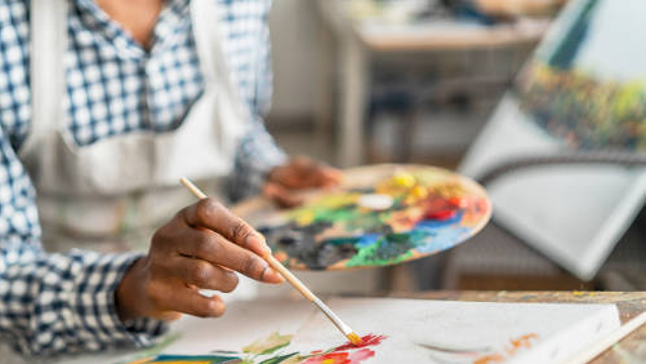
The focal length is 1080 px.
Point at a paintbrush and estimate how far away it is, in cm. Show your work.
Pixel: (293, 280)
Edge pixels: (182, 177), (360, 343)
Apparent size = √((360 - 182)² + (343 - 177)²) = 243 px
Real size ≈ 23.9 cm
Distance from the camera = focal length · real size / apparent size = 1080 · 23.9 / 243 = 106.2 cm
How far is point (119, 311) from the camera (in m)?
1.202
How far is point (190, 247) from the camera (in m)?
1.100
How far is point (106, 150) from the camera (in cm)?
140.9
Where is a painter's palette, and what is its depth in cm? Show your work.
Pixel: (374, 220)
Edge pixels: (255, 227), (488, 202)
Apparent size = √((488 - 255)² + (227 - 202)²) = 234 px
Real size ≈ 27.6 cm
Distance from the camera = focal length · real size / apparent size = 1080 · 27.6 / 234 = 127.4 cm
